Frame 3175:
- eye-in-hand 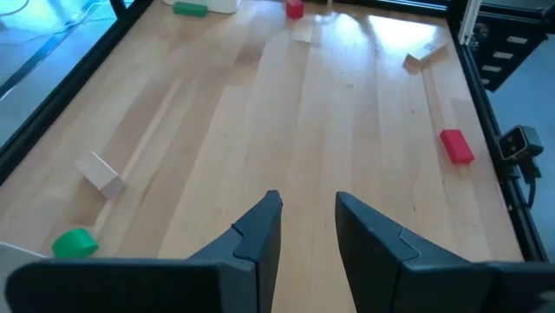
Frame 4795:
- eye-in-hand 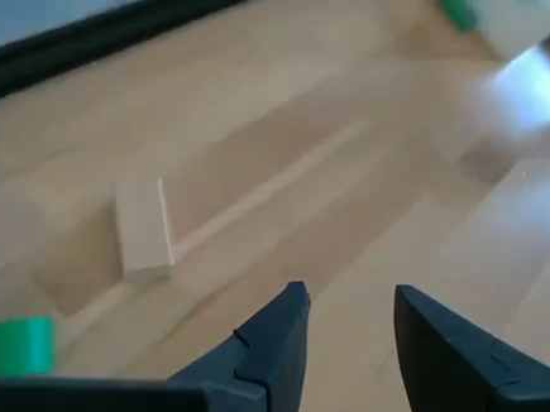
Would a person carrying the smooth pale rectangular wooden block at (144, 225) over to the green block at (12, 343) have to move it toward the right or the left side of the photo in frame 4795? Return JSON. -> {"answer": "left"}
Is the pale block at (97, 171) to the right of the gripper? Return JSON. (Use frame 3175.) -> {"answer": false}
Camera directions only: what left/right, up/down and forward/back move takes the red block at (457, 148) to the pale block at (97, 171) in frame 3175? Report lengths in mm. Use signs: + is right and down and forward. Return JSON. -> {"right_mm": -532, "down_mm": 33, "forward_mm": -90}
